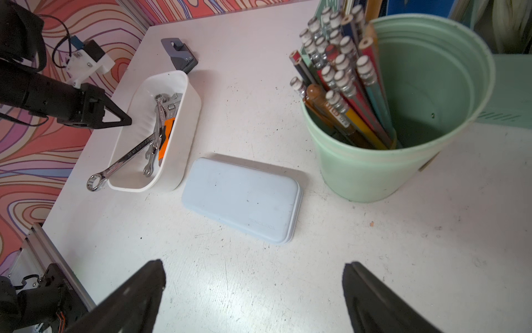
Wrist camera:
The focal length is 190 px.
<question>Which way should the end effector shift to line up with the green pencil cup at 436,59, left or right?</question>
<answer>Right</answer>
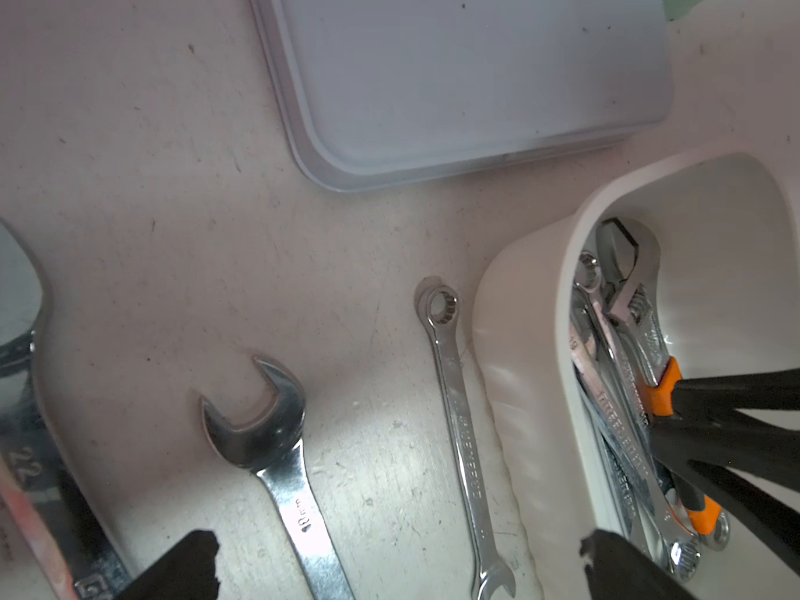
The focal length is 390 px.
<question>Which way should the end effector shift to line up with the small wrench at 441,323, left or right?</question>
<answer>Right</answer>
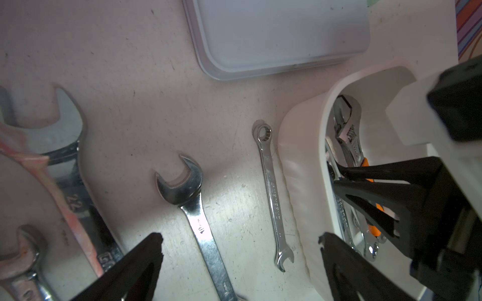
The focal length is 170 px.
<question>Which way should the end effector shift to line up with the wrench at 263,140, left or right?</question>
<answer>Right</answer>
